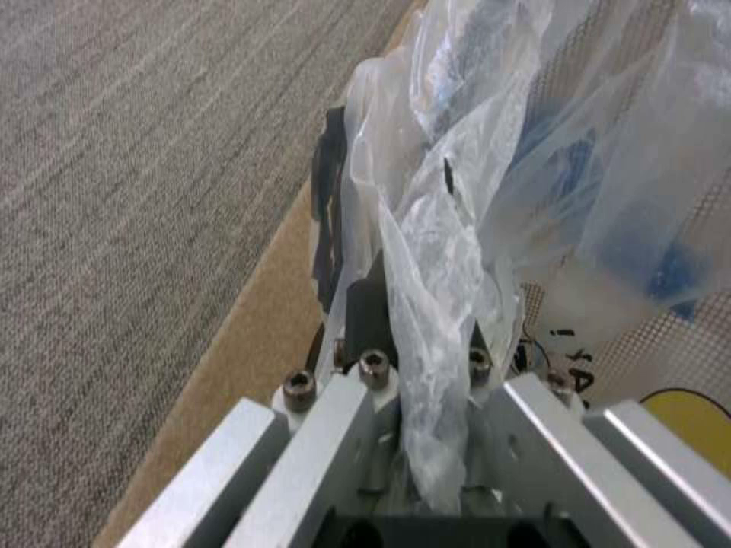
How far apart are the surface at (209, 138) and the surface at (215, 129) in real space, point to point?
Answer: 1.5 cm.
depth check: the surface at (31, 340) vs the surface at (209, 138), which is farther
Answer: The surface at (209, 138).
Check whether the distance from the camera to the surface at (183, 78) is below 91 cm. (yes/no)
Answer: Yes.
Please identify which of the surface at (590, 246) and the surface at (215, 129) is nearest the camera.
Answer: The surface at (590, 246).
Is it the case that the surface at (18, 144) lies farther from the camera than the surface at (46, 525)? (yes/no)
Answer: Yes.
